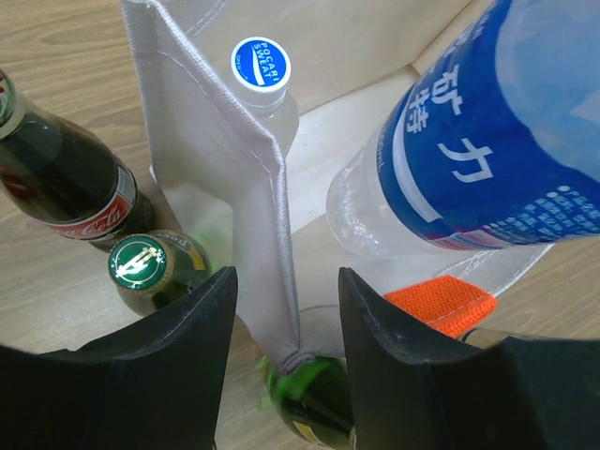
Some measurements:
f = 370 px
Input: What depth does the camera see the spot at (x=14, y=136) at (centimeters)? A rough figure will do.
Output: About 13 centimeters.
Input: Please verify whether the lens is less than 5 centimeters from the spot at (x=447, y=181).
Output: No.
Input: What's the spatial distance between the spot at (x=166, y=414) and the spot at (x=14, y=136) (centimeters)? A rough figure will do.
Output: About 12 centimeters.
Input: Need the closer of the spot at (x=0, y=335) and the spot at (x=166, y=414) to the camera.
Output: The spot at (x=166, y=414).
